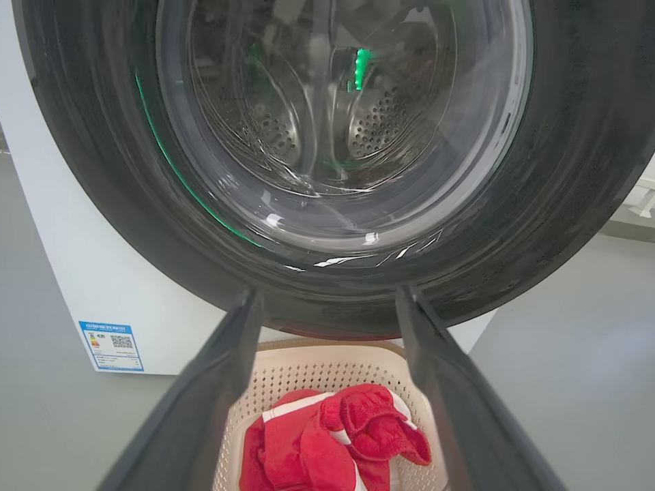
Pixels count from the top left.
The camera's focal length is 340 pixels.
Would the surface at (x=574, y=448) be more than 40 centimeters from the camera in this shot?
Yes
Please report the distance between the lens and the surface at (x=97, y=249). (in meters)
Depth: 0.352 meters.
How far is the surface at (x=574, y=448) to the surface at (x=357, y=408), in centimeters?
Around 40.6 centimeters, point to point.
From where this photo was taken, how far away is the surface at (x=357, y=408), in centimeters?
I'd estimate 38.7 centimeters.
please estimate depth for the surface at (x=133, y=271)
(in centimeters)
It's roughly 37.2 centimeters from the lens.
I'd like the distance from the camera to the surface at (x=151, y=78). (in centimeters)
Approximately 26.7 centimeters.
